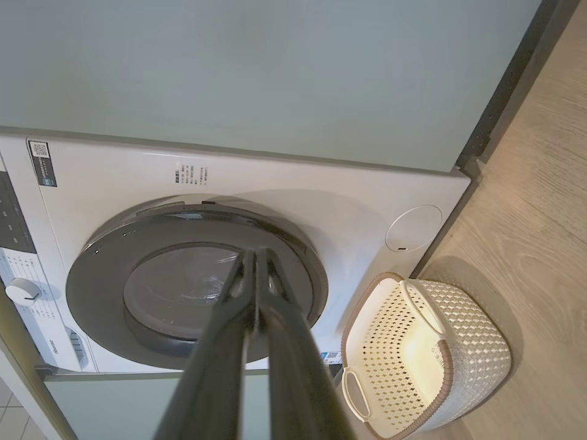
What's the depth to the spot at pixel (498, 345)?
A: 23.3 cm B: 5.5 cm C: 48.1 cm D: 11.3 cm
C
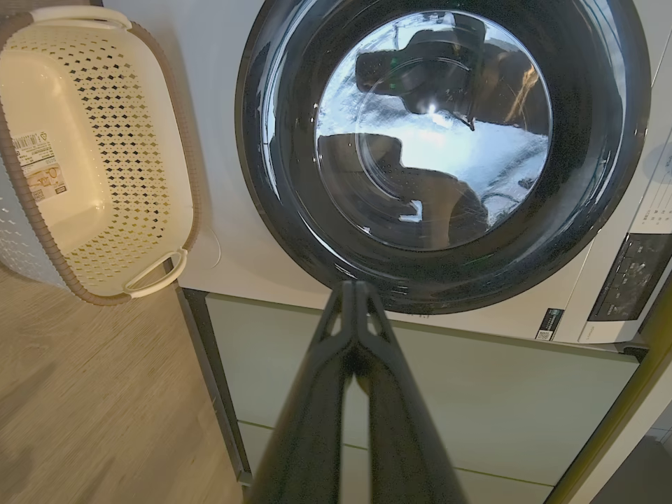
What's the depth to the spot at pixel (411, 26)?
A: 18.9 cm B: 13.1 cm C: 27.3 cm D: 39.3 cm
D
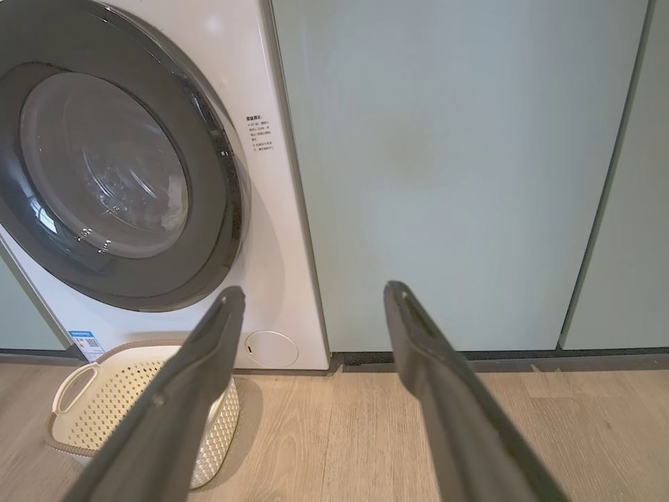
What's the depth to the spot at pixel (622, 86)?
A: 19.9 cm B: 177.5 cm C: 41.3 cm D: 85.7 cm
C
